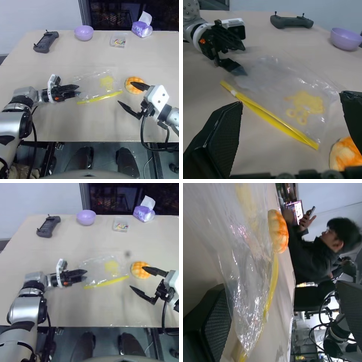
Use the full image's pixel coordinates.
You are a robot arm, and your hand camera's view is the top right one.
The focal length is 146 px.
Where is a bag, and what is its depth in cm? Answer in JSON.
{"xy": [286, 97], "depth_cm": 30.7}
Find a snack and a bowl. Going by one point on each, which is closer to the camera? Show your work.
Snack: pixel (344, 158), depth ≈ 21.6 cm
Bowl: pixel (346, 38), depth ≈ 54.8 cm
Compare the depths: 21.6 < 54.8
Closer to the camera: snack
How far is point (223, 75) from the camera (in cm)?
31.8
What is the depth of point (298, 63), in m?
0.416
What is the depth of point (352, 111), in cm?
8.2
